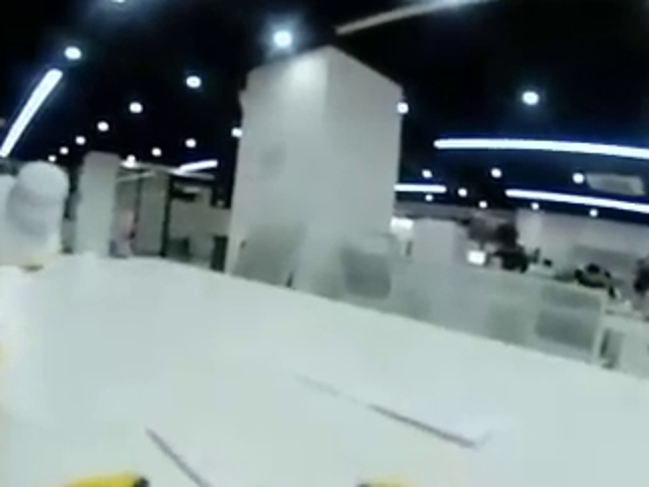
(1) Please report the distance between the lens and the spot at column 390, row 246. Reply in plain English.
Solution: In camera coordinates, the spot at column 390, row 246 has a depth of 264 centimeters.
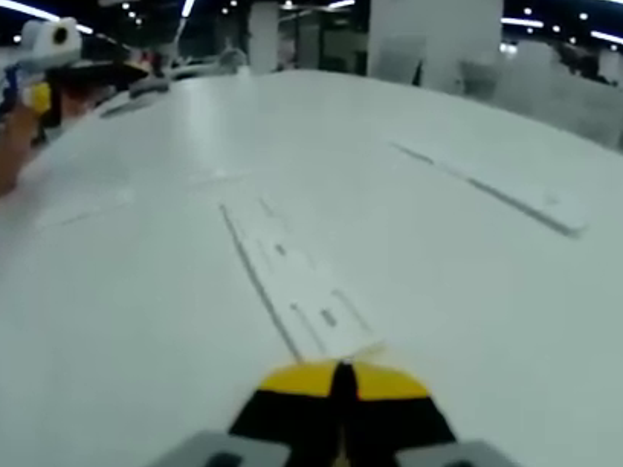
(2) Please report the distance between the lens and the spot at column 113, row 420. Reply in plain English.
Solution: In camera coordinates, the spot at column 113, row 420 has a depth of 10 centimeters.
